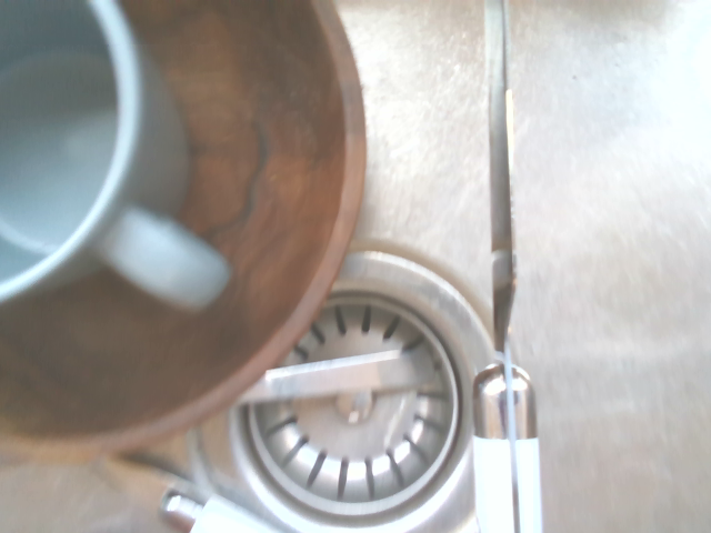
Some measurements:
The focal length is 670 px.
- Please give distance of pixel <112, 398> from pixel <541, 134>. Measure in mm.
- About 171 mm
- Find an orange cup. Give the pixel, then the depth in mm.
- No orange cup in this image
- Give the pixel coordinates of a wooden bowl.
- <266, 144>
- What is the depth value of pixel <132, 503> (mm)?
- About 244 mm
